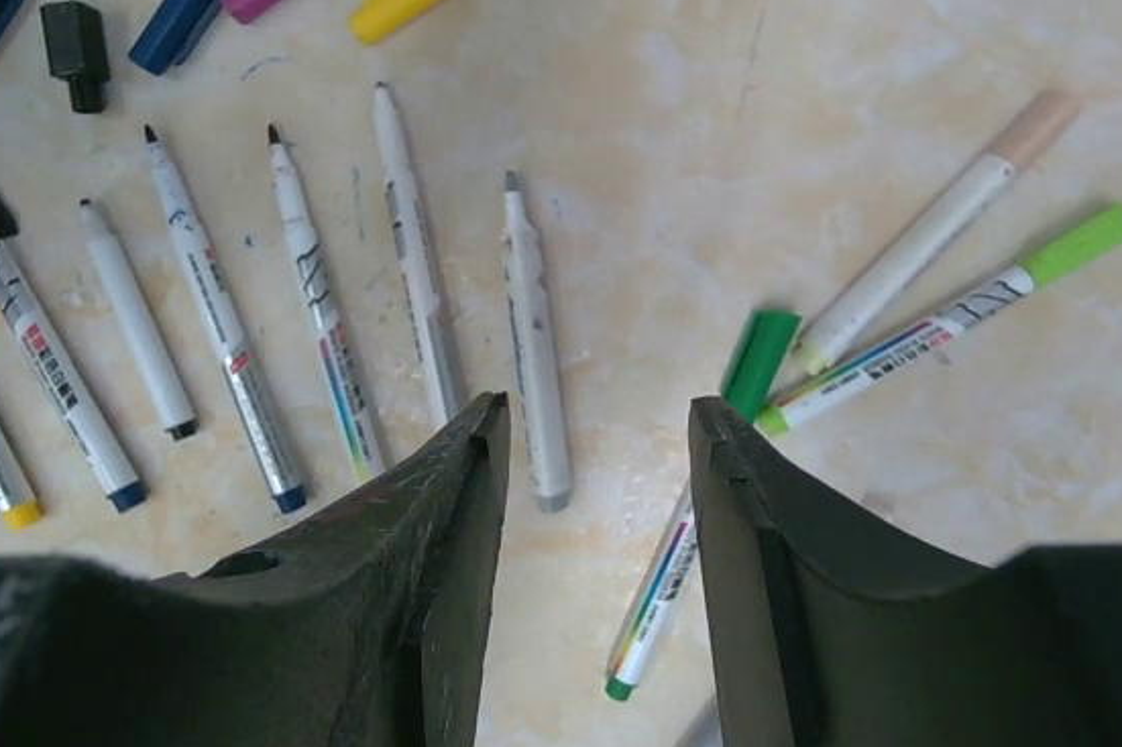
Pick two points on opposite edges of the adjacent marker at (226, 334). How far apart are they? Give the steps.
True size ≈ 13.5 cm
Endpoints: (145, 127), (296, 509)
Size in the image = sqrt((296 - 145)^2 + (509 - 127)^2) = 411 px
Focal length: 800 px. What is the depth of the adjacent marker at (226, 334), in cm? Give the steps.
Distance = focal length * true size / size in the image = 800 * 13.5 / 411 = 26.3 cm
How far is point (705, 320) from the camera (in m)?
0.268
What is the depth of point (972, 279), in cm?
26.7
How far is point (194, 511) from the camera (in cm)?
27.0
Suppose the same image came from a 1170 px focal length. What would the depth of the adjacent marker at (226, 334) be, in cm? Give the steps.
Distance = focal length * true size / size in the image = 1170 * 13.5 / 411 = 38.4 cm
